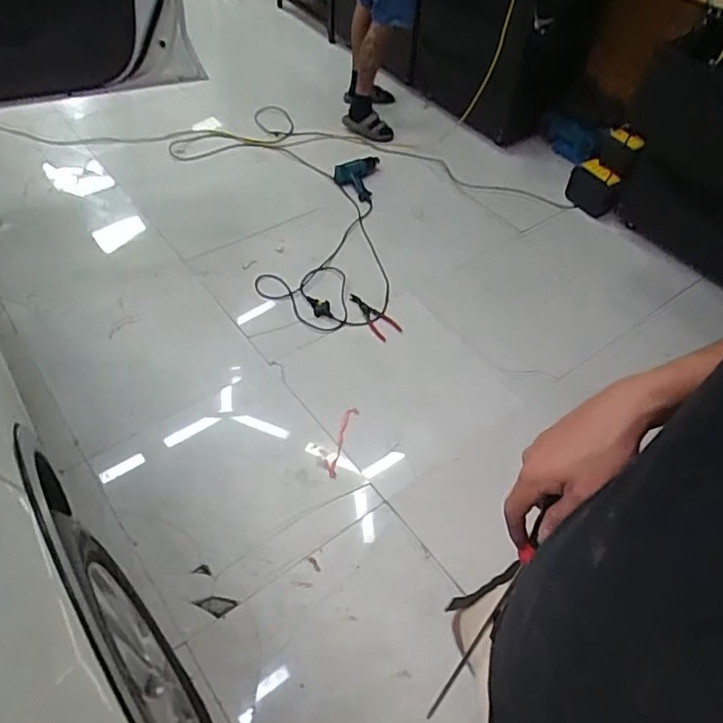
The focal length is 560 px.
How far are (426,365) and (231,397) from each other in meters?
0.630

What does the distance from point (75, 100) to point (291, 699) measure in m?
2.463

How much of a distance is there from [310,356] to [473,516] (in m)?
0.728

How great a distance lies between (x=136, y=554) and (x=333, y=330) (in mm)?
907

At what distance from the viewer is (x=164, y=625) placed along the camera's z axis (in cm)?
128.3

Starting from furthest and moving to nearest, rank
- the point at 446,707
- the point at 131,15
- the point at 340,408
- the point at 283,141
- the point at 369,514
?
the point at 283,141 → the point at 131,15 → the point at 340,408 → the point at 369,514 → the point at 446,707

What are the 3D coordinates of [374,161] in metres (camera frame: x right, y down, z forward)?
(0.056, -0.840, 2.399)

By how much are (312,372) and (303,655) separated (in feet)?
2.748

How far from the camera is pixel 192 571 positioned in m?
1.388

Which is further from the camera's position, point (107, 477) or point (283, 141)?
point (283, 141)

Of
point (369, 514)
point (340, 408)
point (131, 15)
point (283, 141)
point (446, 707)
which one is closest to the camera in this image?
point (446, 707)

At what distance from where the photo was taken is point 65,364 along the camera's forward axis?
73.55 inches

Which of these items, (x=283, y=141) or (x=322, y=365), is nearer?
(x=322, y=365)

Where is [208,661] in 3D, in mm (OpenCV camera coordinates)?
(-344, 676, 1239)

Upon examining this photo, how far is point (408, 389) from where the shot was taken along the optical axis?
5.772 feet

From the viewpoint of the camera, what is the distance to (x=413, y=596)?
138.8 centimetres

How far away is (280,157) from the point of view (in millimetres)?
2471

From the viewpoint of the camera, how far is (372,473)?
5.213 feet

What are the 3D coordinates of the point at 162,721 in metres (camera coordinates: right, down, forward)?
(-0.312, 0.566, 0.863)

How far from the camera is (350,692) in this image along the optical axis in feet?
4.006

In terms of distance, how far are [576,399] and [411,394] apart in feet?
1.770

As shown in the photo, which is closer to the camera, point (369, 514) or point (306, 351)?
point (369, 514)

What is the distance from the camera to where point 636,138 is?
206.2cm
